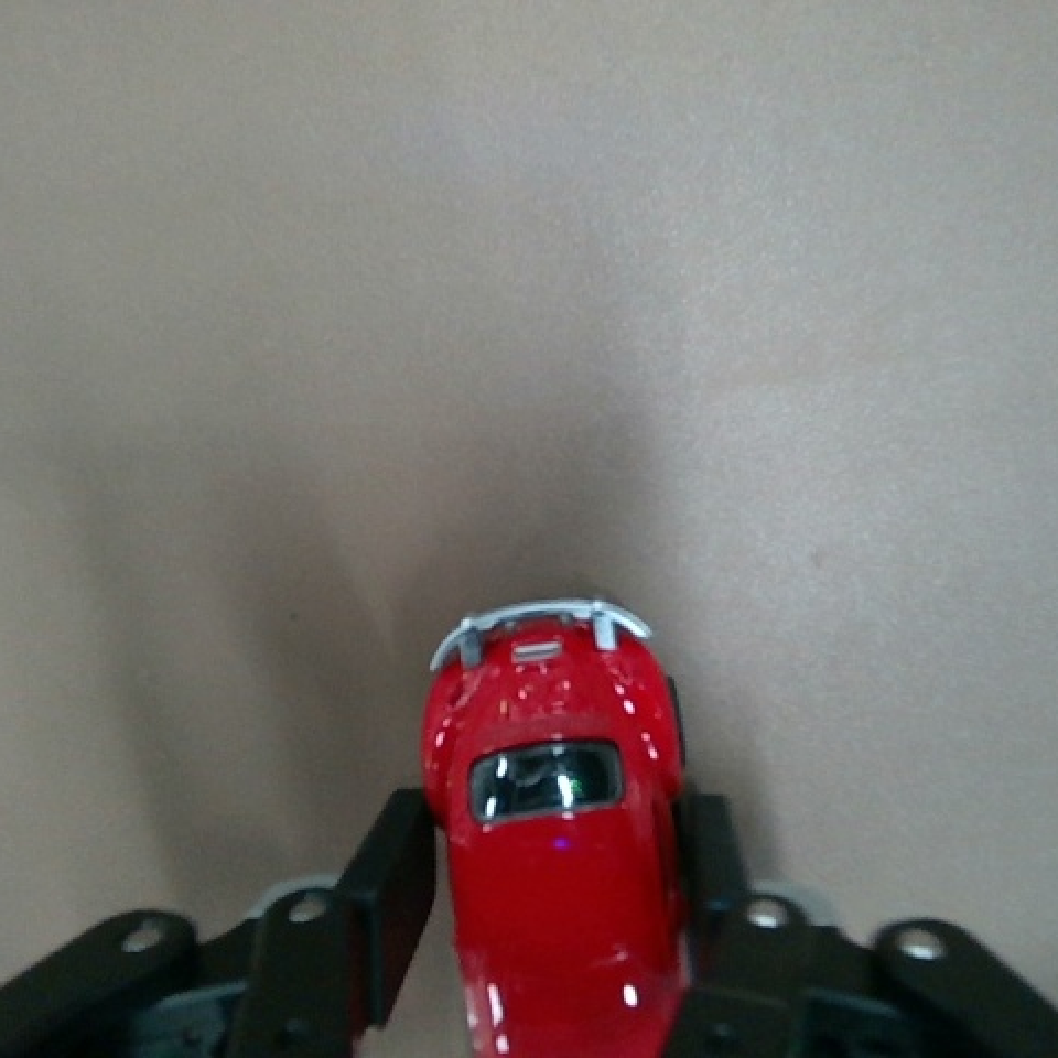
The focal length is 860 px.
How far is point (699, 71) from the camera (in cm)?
15.1
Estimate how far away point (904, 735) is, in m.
0.165
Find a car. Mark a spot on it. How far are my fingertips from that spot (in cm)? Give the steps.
Where the fingertips would meet: at (564, 843), depth: about 16.4 cm
Car: at (554, 732), depth: about 13.2 cm
Forward = object depth - fingertip depth = 13.2 - 16.4 = -3.2 cm
Right of the fingertips: about 0.1 cm
Down from the fingertips: about -2.9 cm
Straight-line distance = sqrt(forward^2 + right^2 + down^2) = sqrt((-3.2)^2 + 0.1^2 + (-2.9)^2) = 4.3 cm
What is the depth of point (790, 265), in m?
0.155
